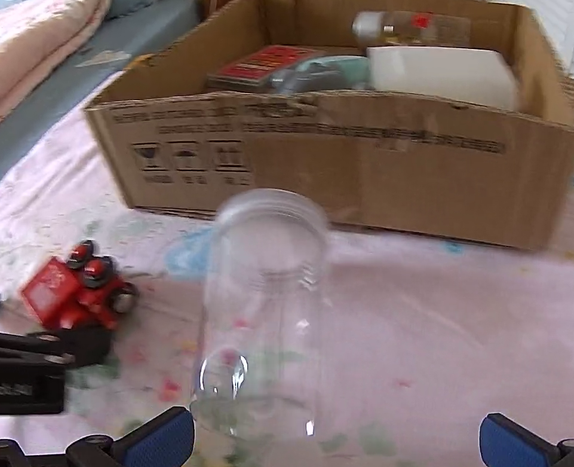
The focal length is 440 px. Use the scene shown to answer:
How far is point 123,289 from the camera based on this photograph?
8.21 inches

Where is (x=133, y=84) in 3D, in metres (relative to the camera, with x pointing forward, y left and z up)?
(0.263, 0.099, 0.097)

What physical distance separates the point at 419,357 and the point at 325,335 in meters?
0.043

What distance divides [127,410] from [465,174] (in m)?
0.183

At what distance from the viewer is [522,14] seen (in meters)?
0.317

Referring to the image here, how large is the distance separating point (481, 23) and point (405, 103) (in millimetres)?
252

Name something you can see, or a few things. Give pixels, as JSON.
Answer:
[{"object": "clear jar", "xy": [264, 314]}]

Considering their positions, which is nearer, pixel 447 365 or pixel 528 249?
pixel 447 365

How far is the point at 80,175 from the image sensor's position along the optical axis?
32.9 centimetres

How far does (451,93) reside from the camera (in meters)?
0.229

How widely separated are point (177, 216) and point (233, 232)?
0.099 m

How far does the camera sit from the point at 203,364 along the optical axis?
0.178 metres

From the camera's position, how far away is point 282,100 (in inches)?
7.54

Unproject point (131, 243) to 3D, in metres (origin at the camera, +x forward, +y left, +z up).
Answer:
(0.254, 0.092, -0.004)

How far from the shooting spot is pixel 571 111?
0.552ft

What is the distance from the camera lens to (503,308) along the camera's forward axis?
0.186 metres

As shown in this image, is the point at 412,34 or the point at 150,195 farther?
the point at 412,34

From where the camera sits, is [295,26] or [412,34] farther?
[295,26]
